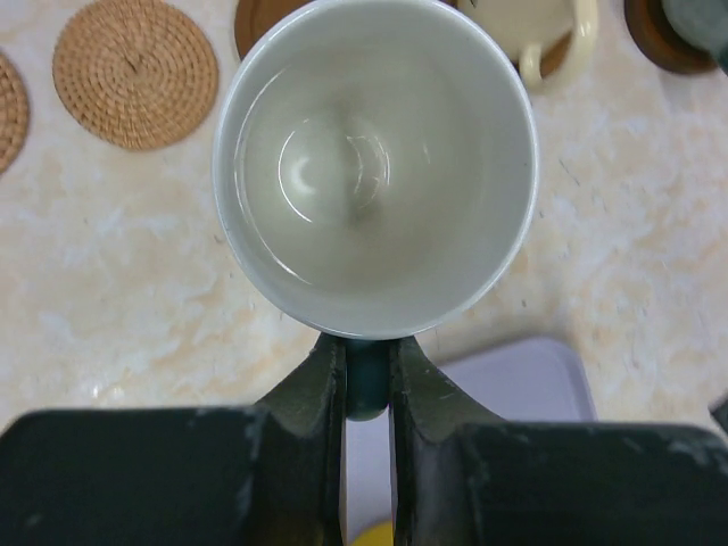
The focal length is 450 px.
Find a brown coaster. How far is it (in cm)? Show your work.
Location: (134, 67)
Opposite edges: (54, 75), (217, 75)
Span in the image = 217 - 54 = 163 px
Real span ~ 9.9 cm
Depth = focal length * real span / span in the image = 450 * 9.9 / 163 = 27.3 cm
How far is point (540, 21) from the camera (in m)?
0.262
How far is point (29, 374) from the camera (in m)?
0.270
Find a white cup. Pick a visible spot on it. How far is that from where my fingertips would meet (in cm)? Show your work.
Where the fingertips would meet: at (372, 331), depth ~ 14.9 cm
White cup: at (393, 258), depth ~ 13.7 cm
Ahead = object depth - fingertip depth = 13.7 - 14.9 = -1.2 cm
Right of the fingertips ~ 0.6 cm
Down from the fingertips ~ -2.4 cm
Distance = sqrt(ahead**2 + right**2 + down**2) = sqrt((-1.2)**2 + 0.6**2 + (-2.4)**2) = 2.7 cm
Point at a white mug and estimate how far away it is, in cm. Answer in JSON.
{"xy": [527, 27], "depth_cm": 27.1}
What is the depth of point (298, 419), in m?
0.071
